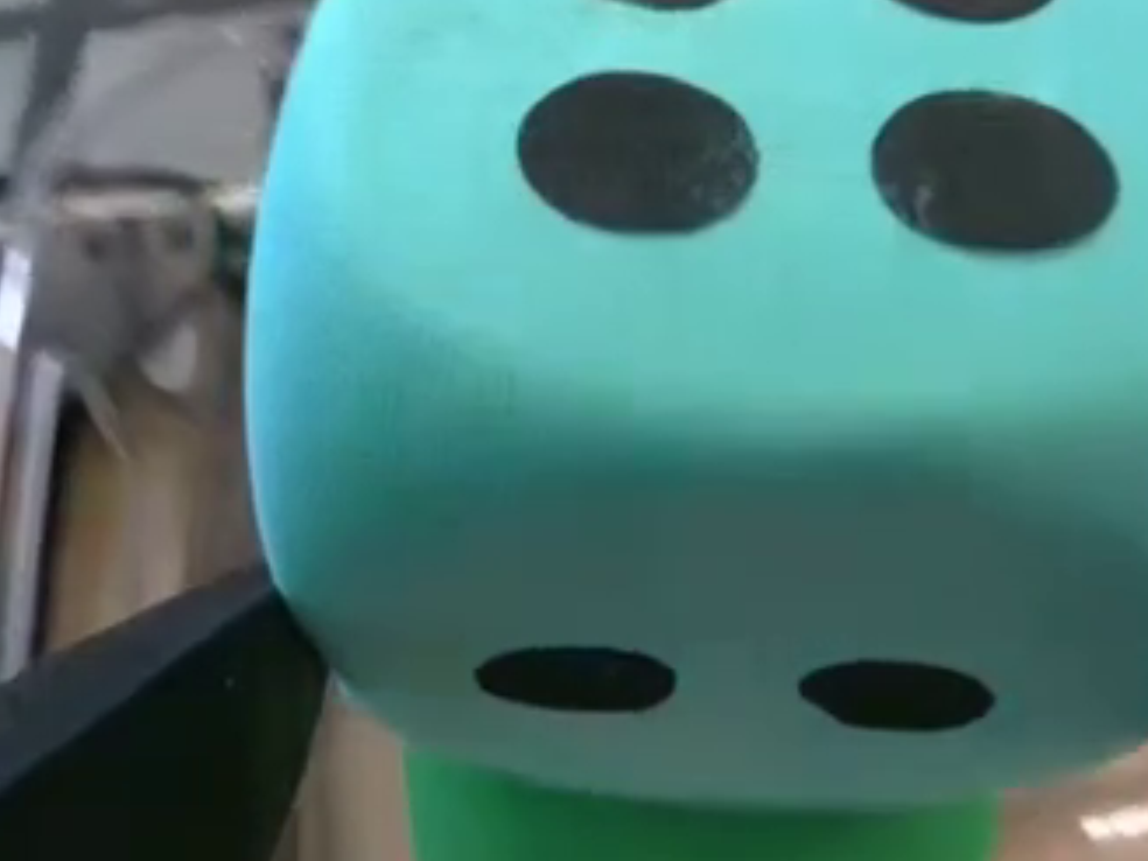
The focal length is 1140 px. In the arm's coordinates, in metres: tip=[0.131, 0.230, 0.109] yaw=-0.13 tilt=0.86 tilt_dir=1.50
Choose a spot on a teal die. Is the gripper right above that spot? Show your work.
Teal die: at (785, 369)
Spot straight below the gripper: (748, 582)
Error right in the picture ≈ 0.002 m
Error up in the picture ≈ -0.004 m
Picture right, in the arm's axes = (cos(yaw), sin(yaw)) = (cos(-0.13), sin(-0.13)) = (0.992, -0.130)
Picture up, in the arm's axes = (-sin(yaw), cos(yaw)) = (0.130, 0.992)
Move = error right × picture right + error up × picture up = 0.002 × (0.992, -0.130) + (-0.004) × (0.130, 0.992) = (0.001, -0.004) m
Target = tip + move = (0.131, 0.230) + (0.001, -0.004) = (0.132, 0.226) m
Distance to move = √(0.001² + (-0.004)²) = 0.004 m
Lined up (within 0.02 m)? 0.004 < 0.02, so yes
